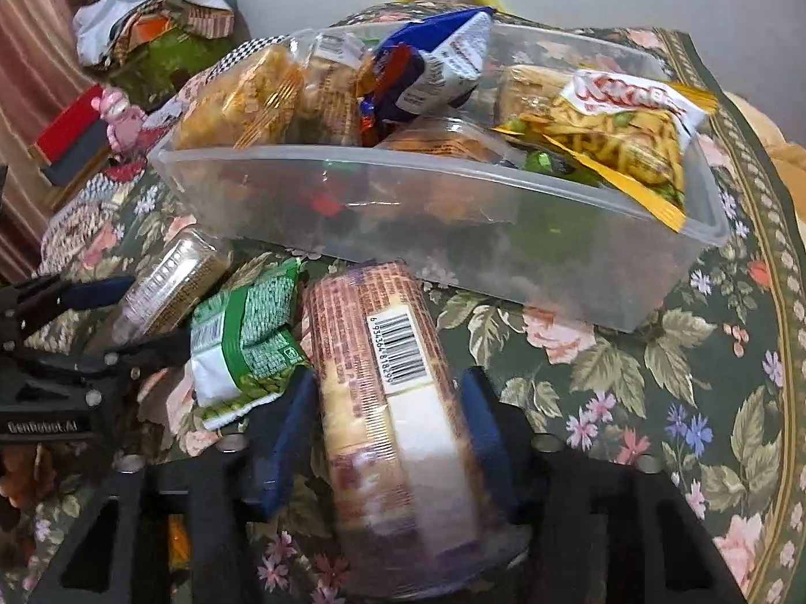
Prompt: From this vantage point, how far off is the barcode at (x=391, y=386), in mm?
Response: Approx. 100 mm

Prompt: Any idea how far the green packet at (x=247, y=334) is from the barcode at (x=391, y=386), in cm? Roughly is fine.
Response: Approx. 6 cm

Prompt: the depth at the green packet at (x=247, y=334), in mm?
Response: Approx. 122 mm

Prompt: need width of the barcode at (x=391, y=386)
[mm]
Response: Approx. 14 mm

